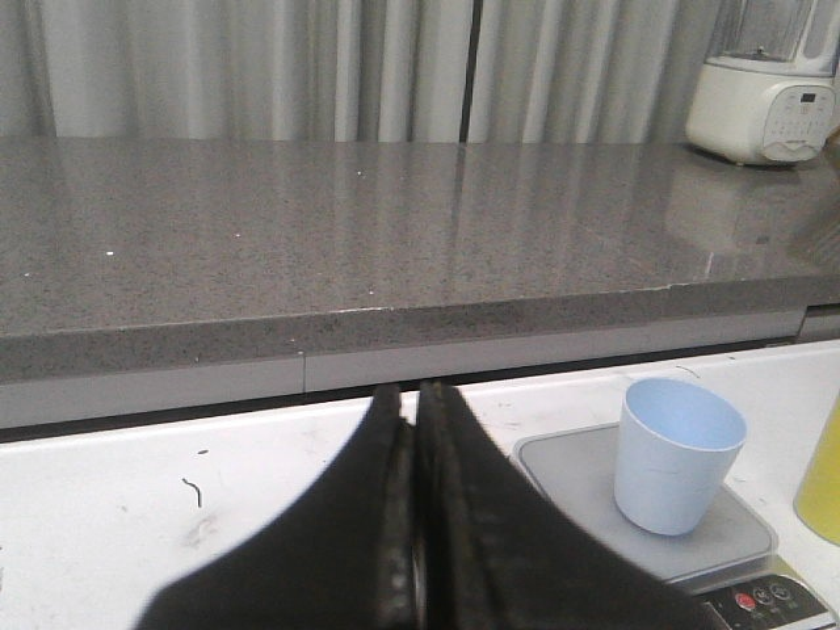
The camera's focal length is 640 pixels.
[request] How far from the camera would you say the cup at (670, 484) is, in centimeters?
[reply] 40 cm.
